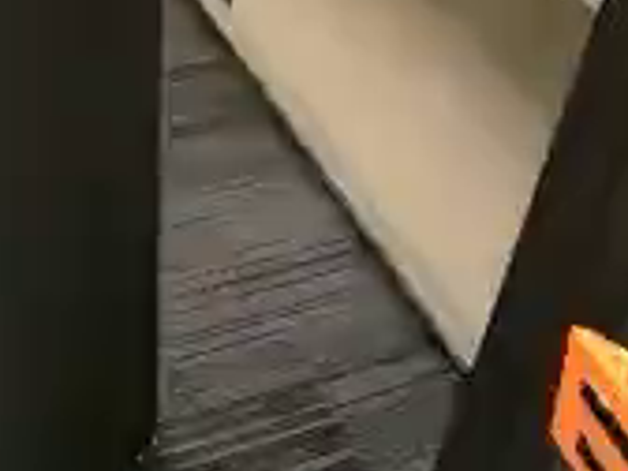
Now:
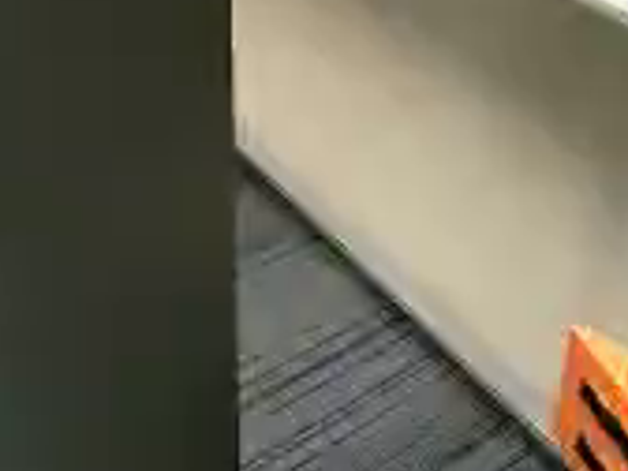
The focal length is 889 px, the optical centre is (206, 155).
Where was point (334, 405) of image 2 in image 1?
[289, 302]
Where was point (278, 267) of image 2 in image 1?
[272, 186]
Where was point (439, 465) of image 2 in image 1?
[367, 365]
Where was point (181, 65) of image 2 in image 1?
out of view
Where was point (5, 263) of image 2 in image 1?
out of view
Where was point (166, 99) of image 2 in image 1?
out of view
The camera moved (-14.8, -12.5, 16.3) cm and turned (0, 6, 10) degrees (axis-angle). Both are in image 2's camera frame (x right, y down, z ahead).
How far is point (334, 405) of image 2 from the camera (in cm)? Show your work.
Match in image 1: (289, 302)
Lens distortion: small
Without the rotation = (289, 302) rotated by (0, -6, -10) degrees = (220, 293)
Shift in x = 220 − 334 = -114 px
Pixels from centre = 220 − 206 = 14 px
Depth = (focal length × move right − pixels from centre × move ahead) ÷ shift = (889 × (-14.8) − 14 × 16.3) ÷ (-114) = (-13157.2 − 228.2) ÷ (-114) = -13385.4 ÷ (-114) = 117.4 cm
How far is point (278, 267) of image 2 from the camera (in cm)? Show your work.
Match in image 1: (272, 186)
Lens distortion: small
Without the rotation = (272, 186) rotated by (0, -6, -10) degrees = (184, 182)
Shift in x = 184 − 278 = -94 px
Pixels from centre = 184 − 206 = -22 px
Depth = (focal length × move right − pixels from centre × move ahead) ÷ shift = (889 × (-14.8) − (-22) × 16.3) ÷ (-94) = (-13157.2 − (-358.6)) ÷ (-94) = -12798.6 ÷ (-94) = 136.2 cm
